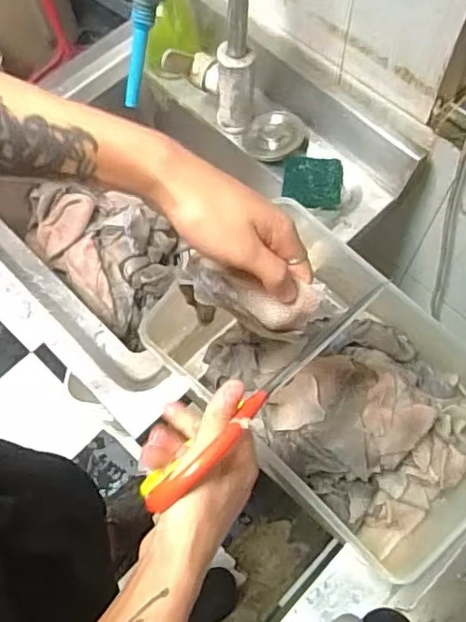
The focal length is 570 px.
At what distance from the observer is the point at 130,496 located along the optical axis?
1.354 m

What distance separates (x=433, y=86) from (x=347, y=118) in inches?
5.10

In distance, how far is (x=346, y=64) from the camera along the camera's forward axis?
2.501 ft

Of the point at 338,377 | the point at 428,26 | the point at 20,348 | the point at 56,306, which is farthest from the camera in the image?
the point at 20,348

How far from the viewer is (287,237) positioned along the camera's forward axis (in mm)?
392

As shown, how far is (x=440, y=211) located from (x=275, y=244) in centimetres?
51.1

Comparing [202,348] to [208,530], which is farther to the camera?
[202,348]

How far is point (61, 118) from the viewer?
1.114 ft

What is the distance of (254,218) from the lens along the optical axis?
14.68 inches

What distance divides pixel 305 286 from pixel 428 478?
0.990ft

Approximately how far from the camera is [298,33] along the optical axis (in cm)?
78.2

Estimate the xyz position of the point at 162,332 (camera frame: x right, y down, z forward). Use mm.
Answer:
(-85, 26, 686)

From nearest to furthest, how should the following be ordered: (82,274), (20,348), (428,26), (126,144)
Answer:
(126,144) < (428,26) < (82,274) < (20,348)

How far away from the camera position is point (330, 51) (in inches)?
30.11

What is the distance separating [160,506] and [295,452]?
23.7cm

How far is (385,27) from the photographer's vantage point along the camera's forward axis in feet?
2.226

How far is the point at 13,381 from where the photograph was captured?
152.4 cm

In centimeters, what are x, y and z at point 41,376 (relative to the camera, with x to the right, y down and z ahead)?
(-52.4, 18.0, 154.7)

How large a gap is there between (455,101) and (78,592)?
2.074 feet

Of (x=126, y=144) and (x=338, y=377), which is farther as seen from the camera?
(x=338, y=377)

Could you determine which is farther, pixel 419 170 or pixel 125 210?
pixel 125 210

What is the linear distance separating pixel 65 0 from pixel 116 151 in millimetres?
1869

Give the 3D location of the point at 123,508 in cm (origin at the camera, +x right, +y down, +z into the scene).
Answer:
(-26.5, 47.5, 133.4)
